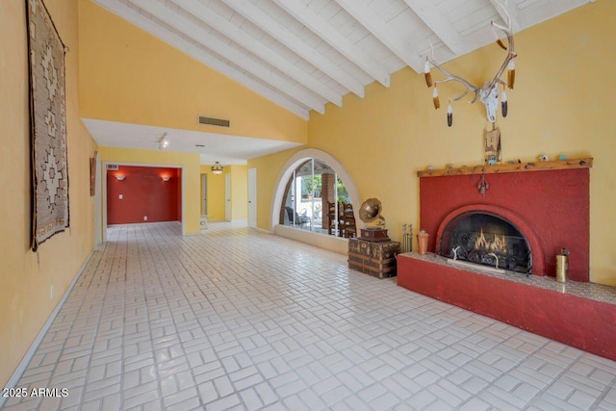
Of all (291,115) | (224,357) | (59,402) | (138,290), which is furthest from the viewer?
(291,115)

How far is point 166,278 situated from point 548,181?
16.4 feet

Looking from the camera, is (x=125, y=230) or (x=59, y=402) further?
(x=125, y=230)

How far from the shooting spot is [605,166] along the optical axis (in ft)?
8.55

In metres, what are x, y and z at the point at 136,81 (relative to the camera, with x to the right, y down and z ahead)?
(-2.90, -2.10, 4.82)

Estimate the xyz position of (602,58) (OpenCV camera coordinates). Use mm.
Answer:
(2715, -1360, 2631)

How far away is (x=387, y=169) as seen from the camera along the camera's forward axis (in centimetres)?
482

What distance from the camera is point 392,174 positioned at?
15.5 feet

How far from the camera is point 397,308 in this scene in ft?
10.5

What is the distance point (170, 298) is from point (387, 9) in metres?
4.47

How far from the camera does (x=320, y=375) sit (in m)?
2.01

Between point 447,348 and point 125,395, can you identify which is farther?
point 447,348

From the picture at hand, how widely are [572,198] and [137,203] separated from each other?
40.8ft

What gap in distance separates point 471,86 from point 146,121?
4.94 meters

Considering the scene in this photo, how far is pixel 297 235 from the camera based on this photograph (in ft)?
24.9

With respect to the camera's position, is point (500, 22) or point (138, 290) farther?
point (138, 290)

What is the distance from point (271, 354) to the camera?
229 centimetres

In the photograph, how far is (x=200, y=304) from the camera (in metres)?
3.30

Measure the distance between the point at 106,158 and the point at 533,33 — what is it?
886cm

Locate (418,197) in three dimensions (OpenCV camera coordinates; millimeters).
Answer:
(1665, -116, 4305)

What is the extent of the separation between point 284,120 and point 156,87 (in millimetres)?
2595

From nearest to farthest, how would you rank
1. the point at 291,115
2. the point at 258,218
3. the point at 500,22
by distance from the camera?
1. the point at 500,22
2. the point at 291,115
3. the point at 258,218

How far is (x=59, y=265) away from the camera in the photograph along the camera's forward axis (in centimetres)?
319
